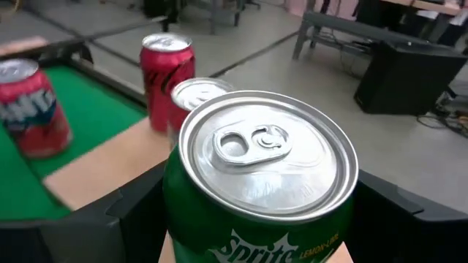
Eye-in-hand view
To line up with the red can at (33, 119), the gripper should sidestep left.
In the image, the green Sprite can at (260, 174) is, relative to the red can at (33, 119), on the right.
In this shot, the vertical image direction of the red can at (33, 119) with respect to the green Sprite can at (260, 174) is up.
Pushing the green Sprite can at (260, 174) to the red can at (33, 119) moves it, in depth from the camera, farther
